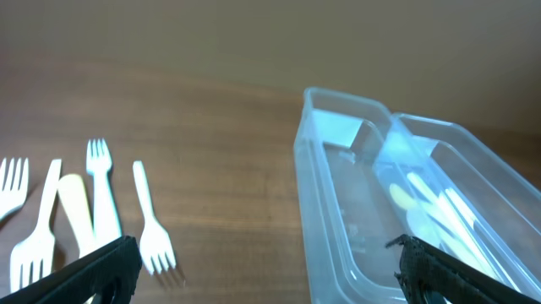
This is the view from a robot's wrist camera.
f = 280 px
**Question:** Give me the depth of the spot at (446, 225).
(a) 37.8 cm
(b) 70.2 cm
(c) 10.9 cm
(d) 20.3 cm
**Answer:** (a) 37.8 cm

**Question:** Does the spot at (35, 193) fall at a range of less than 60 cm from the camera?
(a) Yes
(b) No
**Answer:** (a) Yes

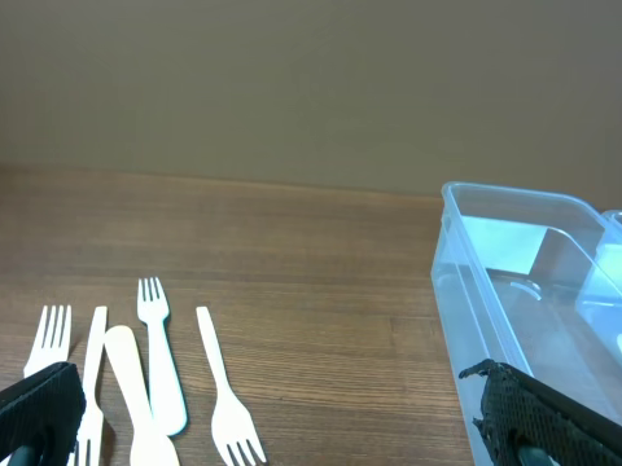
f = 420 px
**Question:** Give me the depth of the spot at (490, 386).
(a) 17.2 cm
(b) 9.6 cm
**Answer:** (b) 9.6 cm

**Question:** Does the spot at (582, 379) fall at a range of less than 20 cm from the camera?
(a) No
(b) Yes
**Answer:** (a) No

